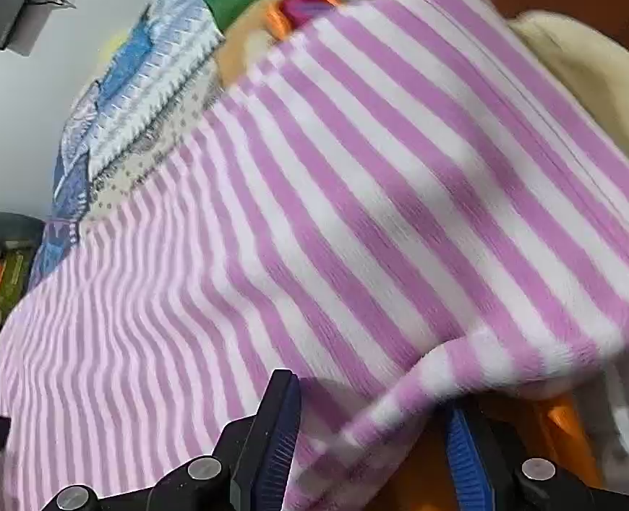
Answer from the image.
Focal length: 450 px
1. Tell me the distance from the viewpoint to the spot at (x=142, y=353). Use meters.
0.183 m.
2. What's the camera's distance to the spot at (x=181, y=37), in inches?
17.7 in.
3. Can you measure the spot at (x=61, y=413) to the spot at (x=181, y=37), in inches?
16.2 in.
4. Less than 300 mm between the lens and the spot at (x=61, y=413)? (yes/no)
Yes.
